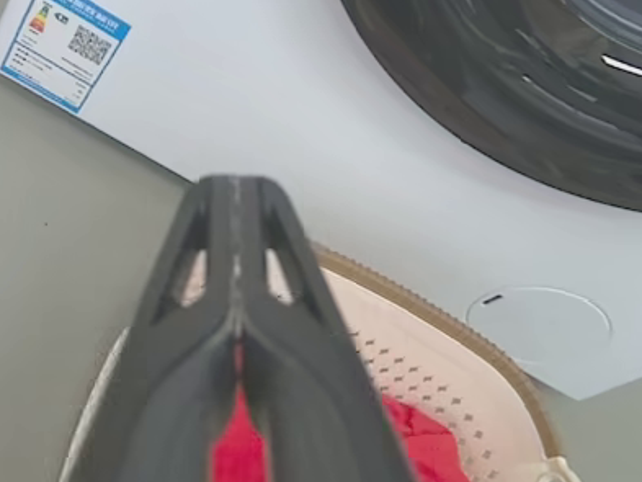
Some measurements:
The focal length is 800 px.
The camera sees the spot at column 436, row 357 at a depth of 57.7 centimetres.
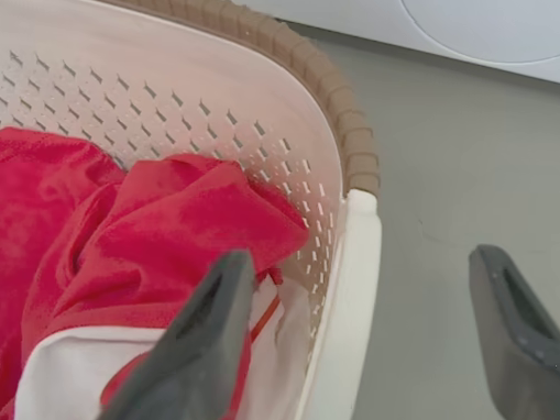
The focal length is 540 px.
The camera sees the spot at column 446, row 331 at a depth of 28.6 centimetres.
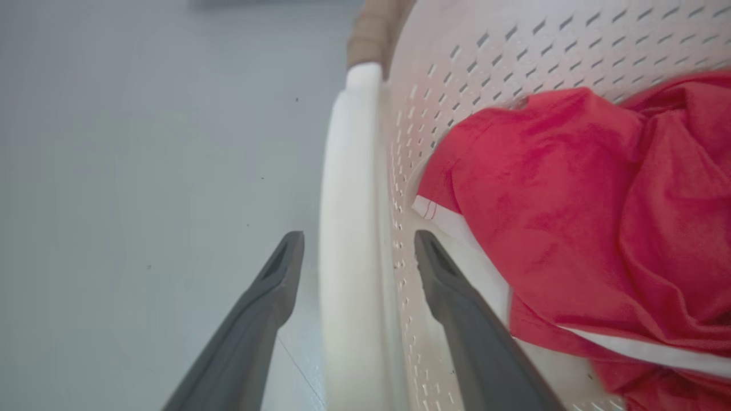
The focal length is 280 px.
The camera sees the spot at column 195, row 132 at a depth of 23.0 centimetres.
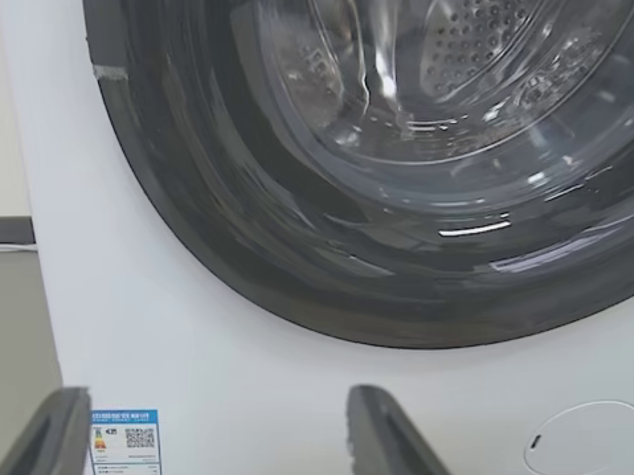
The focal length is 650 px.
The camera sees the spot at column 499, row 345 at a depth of 55.9 centimetres.
